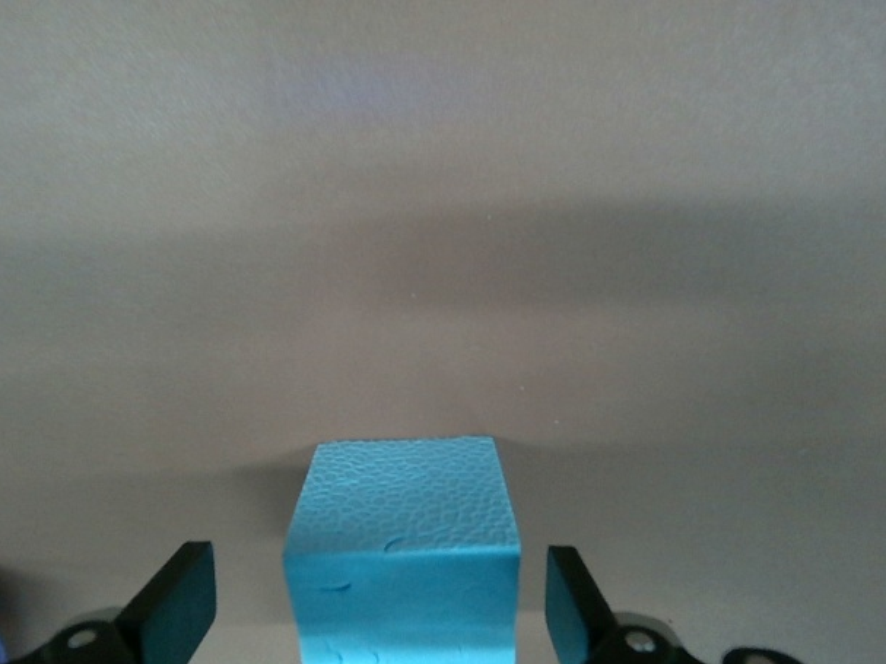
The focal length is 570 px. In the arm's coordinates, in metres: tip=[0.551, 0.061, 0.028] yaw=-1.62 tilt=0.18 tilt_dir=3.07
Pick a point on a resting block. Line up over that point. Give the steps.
Resting block: at (400, 555)
Where the gripper would land: (385, 558)
Gap right in the image ≈ 0.005 m
Gap up in the image ≈ 0.017 m
Image right, in the arm's axes = (cos(yaw), sin(yaw)) = (cos(-1.62), sin(-1.62)) = (-0.049, -0.999)
Image up, in the arm's axes = (-sin(yaw), cos(yaw)) = (0.999, -0.049)
Move = gap right · image right + gap up · image up = 0.005 · (-0.049, -0.999) + 0.017 · (0.999, -0.049) = (0.017, -0.006) m
Target = tip + move = (0.551, 0.061) + (0.017, -0.006) = (0.568, 0.055) m
Distance to move = √(0.017² + (-0.006)²) = 0.018 m
Already lined up (within 0.02 m)? 0.018 < 0.02, so yes
